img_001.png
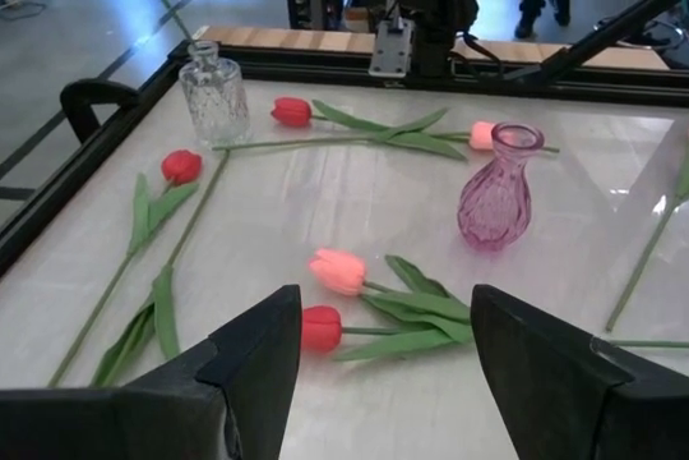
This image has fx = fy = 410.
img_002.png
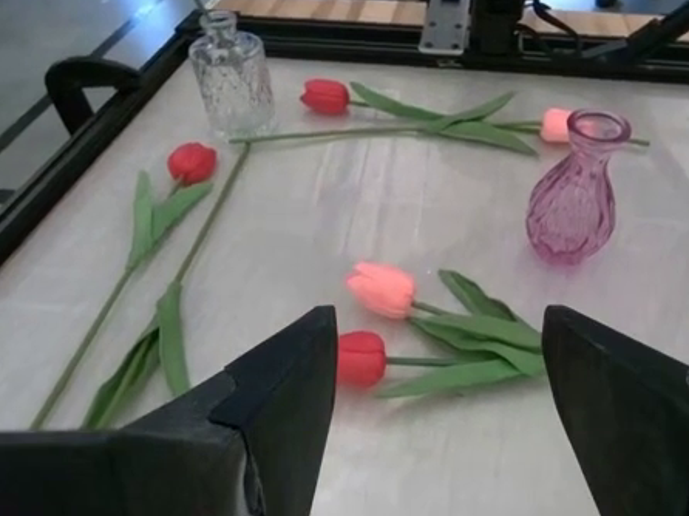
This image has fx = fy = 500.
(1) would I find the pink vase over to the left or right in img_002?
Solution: Right.
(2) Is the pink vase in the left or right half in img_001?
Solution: Right.
